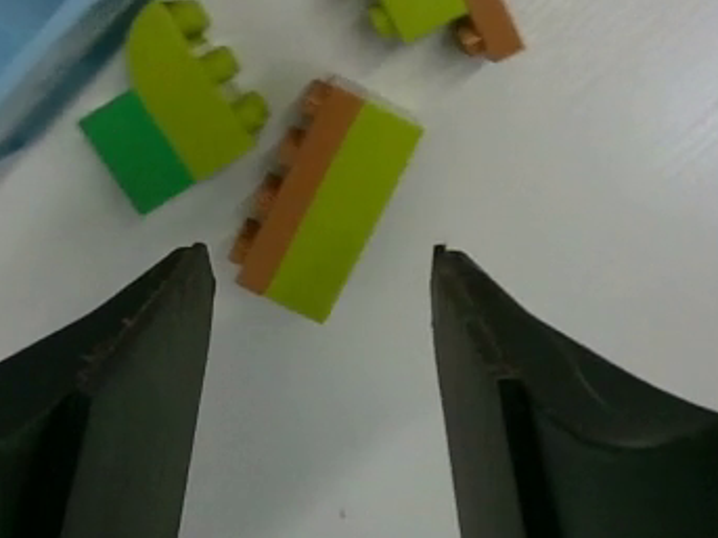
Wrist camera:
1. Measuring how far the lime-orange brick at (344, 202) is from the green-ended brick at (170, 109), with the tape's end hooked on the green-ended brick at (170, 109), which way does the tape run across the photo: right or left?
right
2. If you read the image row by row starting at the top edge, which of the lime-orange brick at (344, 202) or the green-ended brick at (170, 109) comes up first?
the green-ended brick
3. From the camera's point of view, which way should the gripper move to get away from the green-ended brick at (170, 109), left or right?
right
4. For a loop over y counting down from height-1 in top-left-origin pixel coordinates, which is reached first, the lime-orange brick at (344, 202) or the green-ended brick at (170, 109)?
the lime-orange brick
